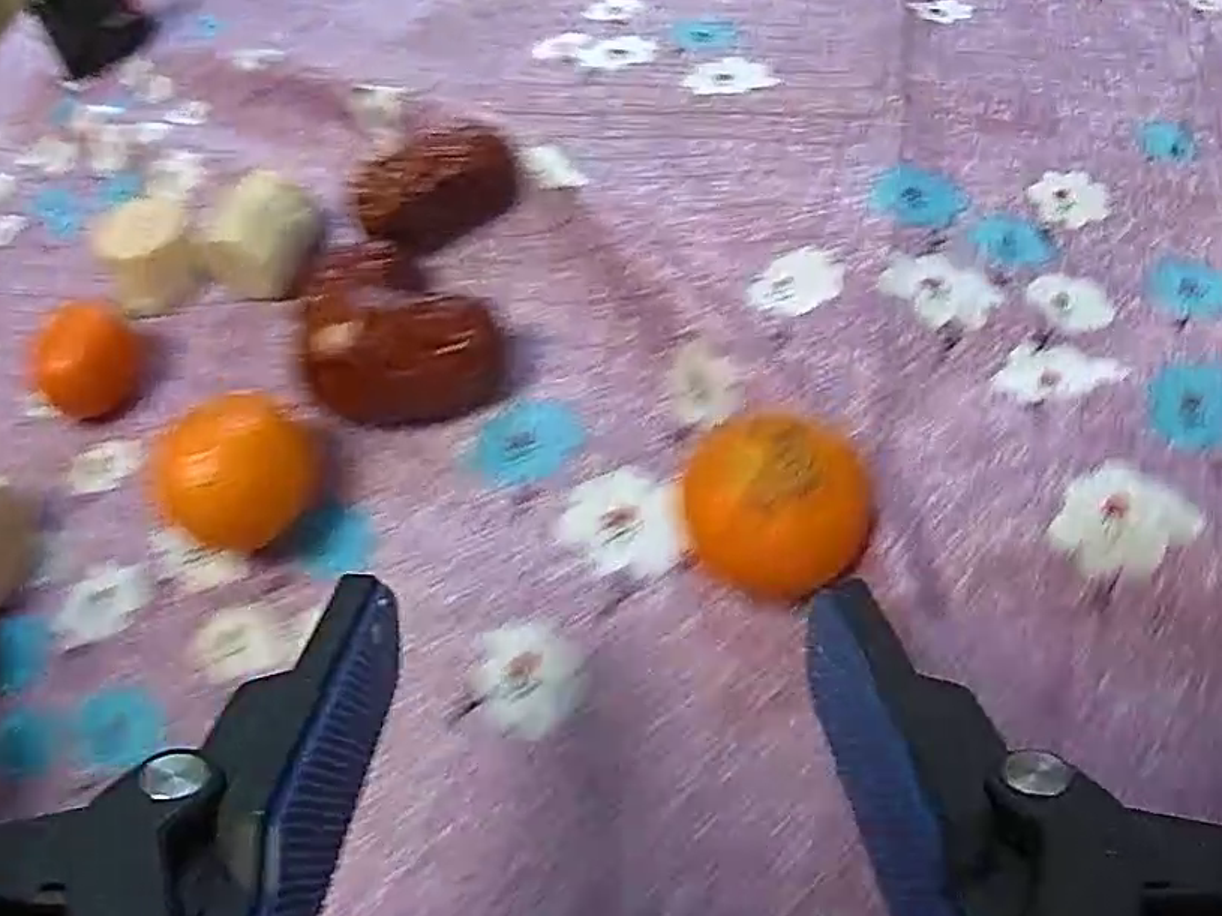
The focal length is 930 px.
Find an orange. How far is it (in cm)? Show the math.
Location: (778, 499)
Edge pixels: (682, 505), (871, 505)
Size in the image = 871 - 682 = 189 px
Actual size ≈ 3.2 cm
Depth = focal length × actual size / size in the image = 930 × 3.2 / 189 = 15.7 cm
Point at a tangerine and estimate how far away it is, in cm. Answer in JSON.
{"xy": [87, 350], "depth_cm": 21.5}
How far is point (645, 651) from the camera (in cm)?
15.7
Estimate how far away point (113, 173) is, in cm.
32.0
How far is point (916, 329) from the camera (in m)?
0.188
